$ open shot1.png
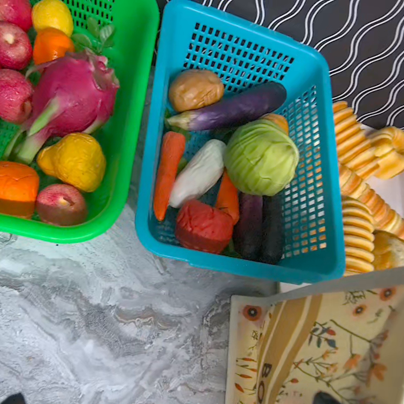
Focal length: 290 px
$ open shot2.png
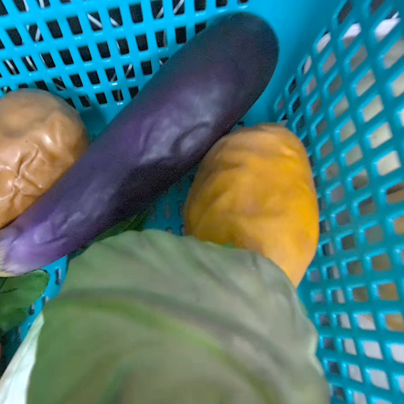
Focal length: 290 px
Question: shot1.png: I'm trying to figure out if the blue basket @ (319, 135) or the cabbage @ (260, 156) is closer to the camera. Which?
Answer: the cabbage

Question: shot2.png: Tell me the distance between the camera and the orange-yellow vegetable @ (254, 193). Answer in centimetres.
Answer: about 12.7 cm

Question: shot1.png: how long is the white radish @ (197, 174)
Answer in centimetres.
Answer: about 11.6 cm

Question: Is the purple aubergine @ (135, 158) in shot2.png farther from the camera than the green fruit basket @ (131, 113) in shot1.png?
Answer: no

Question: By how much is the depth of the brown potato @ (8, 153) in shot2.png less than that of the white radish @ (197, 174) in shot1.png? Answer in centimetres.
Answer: 25.2 cm

